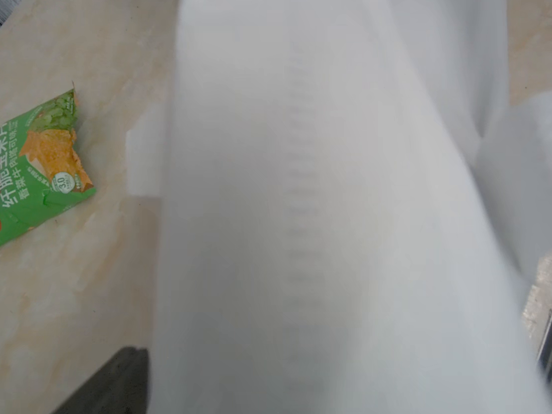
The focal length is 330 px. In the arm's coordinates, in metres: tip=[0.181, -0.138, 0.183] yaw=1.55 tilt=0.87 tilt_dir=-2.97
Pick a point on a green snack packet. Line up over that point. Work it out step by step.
Green snack packet: at (33, 179)
Going straight down, the gripper lands at: (329, 327)
Offset right in the picture ≈ -0.270 m
Offset up in the picture ≈ 0.119 m
Picture right, in the arm's axes = (cos(yaw), sin(yaw)) = (cos(1.55), sin(1.55)) = (0.021, 1.000)
Picture up, in the arm's axes = (-sin(yaw), cos(yaw)) = (-1.000, 0.021)
Move = offset right × picture right + offset up × picture up = -0.270 × (0.021, 1.000) + 0.119 × (-1.000, 0.021) = (-0.125, -0.268) m
Goal = tip + move = (0.181, -0.138) + (-0.125, -0.268) = (0.056, -0.406) m
Distance to move = √((-0.125)² + (-0.268)²) = 0.296 m
Lined up before the move (within 0.02 m)? 0.296 ≥ 0.02, so no
